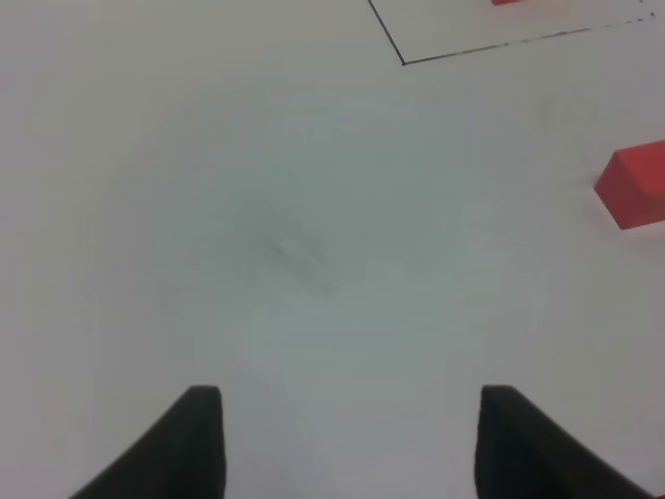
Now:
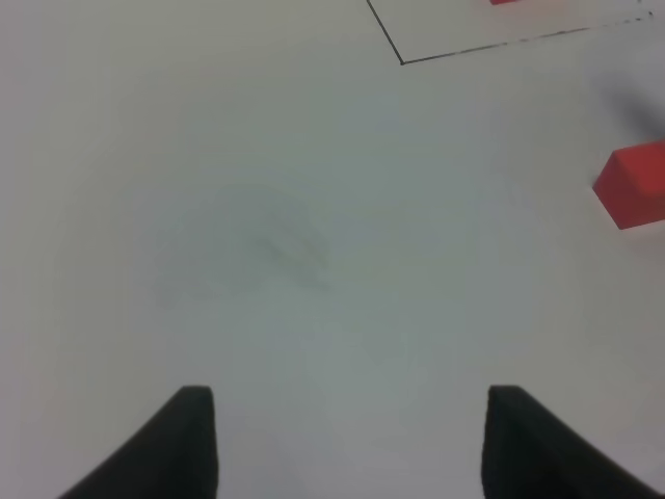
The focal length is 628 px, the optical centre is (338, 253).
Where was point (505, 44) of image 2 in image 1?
[506, 44]
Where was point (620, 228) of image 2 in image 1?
[622, 228]
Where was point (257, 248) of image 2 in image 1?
[260, 249]
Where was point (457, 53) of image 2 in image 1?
[459, 54]
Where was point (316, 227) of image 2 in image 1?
[319, 227]
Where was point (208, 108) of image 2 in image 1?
[210, 109]
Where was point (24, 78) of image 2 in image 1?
[27, 79]
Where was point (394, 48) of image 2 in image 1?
[396, 49]
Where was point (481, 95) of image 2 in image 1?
[483, 95]
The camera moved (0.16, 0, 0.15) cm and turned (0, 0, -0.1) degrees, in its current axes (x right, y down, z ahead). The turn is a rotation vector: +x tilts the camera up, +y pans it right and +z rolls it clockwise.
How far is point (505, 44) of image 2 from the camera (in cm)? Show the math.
In image 1: (506, 44)
Lens distortion: small
Corrected for the turn = (506, 44) rotated by (0, 0, 0.1) degrees = (506, 44)
Parallax in x = 506 - 505 = 1 px, too small to triangulate
Depth by eye: about 55.5 cm
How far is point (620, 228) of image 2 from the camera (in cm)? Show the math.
In image 1: (622, 228)
Lens distortion: small
Corrected for the turn = (622, 228) rotated by (0, 0, 0.1) degrees = (622, 228)
Parallax in x = 622 - 620 = 2 px, too small to triangulate
Depth by eye: about 44.1 cm
